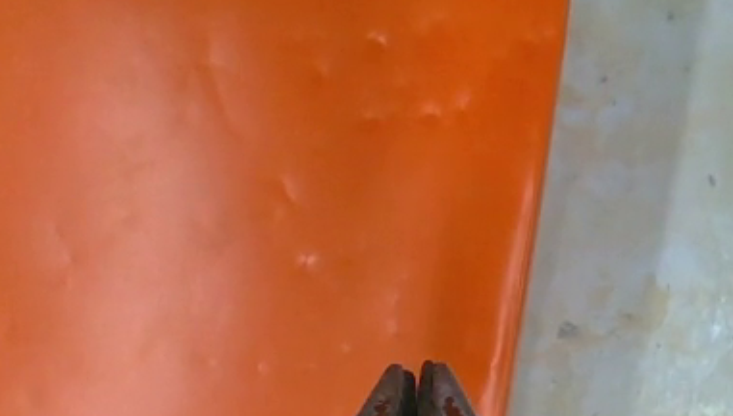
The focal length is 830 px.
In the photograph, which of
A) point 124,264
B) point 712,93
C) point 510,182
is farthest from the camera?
point 712,93

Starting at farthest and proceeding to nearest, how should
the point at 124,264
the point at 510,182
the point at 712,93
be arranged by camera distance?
the point at 712,93 > the point at 124,264 > the point at 510,182

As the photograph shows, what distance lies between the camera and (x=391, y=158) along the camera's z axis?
208 mm

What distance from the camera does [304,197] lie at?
0.701ft

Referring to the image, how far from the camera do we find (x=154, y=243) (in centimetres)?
22.2

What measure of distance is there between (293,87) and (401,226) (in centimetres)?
4.4

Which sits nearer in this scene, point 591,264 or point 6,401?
point 6,401

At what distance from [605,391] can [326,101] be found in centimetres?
14.1

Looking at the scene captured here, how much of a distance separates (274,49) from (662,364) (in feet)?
0.535

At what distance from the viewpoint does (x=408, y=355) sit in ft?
0.695

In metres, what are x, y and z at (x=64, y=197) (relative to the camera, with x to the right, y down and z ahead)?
(-0.078, -0.002, 0.226)

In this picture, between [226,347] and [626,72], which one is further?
[626,72]

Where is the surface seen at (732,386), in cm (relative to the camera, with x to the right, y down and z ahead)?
(12.3, 6.0, 26.6)

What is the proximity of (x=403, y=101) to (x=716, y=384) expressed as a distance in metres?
0.150

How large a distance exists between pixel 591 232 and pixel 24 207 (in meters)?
0.171

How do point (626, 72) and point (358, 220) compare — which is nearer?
point (358, 220)

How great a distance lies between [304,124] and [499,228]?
0.055 m

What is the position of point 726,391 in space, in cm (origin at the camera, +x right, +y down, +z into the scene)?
(12.1, 6.2, 26.6)

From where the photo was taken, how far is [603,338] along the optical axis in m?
0.273

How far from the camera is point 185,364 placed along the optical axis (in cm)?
22.3

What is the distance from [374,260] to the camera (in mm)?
212

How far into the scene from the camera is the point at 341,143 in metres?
0.211

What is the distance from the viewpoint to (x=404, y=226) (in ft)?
0.687
